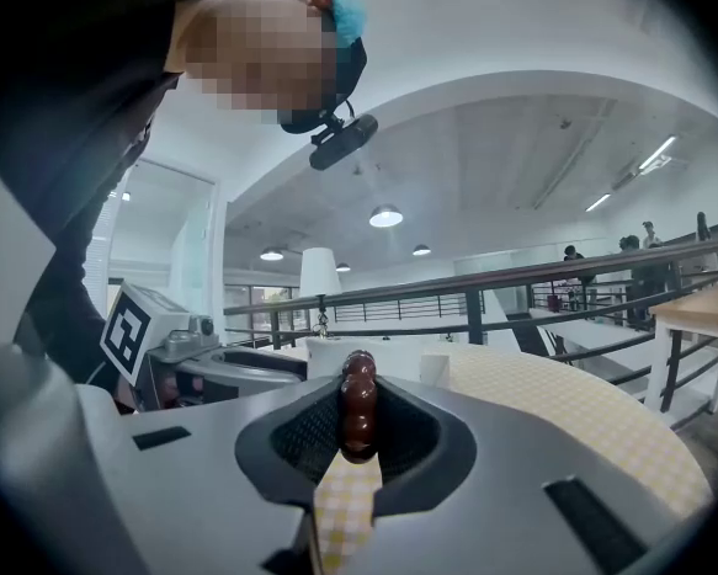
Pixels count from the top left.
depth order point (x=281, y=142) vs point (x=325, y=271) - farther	point (x=281, y=142)
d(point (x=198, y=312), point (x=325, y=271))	1.58 metres
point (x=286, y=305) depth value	1.23 metres
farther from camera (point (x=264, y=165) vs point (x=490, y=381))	point (x=264, y=165)
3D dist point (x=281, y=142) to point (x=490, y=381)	2.05 metres
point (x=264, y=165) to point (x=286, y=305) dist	1.31 metres
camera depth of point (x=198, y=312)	1.41 metres
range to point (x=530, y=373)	0.27 metres
